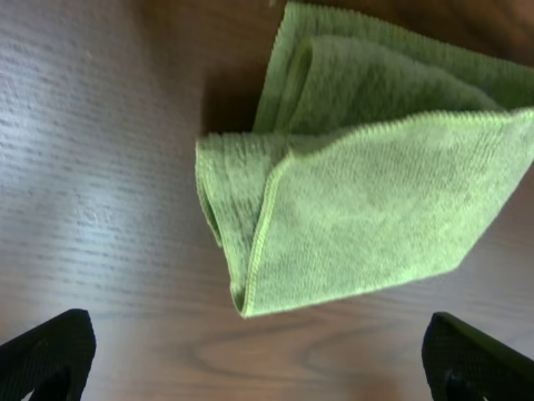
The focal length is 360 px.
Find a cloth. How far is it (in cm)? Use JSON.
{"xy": [355, 194], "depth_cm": 15.0}
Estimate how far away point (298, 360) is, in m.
0.296
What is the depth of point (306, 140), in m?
0.132
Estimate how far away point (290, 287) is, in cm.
18.5
